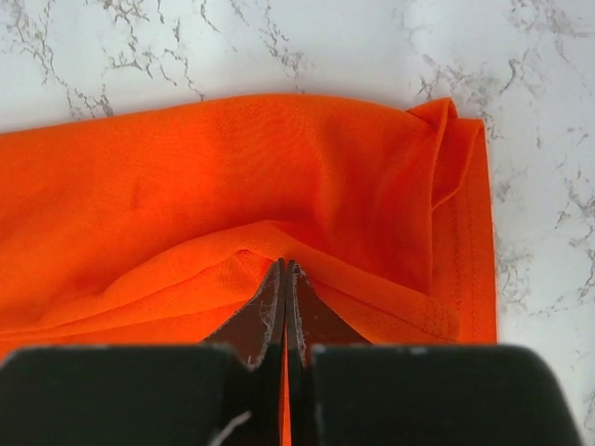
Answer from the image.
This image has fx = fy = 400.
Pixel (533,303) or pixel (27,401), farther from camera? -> Pixel (533,303).
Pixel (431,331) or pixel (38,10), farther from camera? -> Pixel (38,10).
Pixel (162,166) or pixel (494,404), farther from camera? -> Pixel (162,166).
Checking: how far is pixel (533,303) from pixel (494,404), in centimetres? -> ~17.8 centimeters.
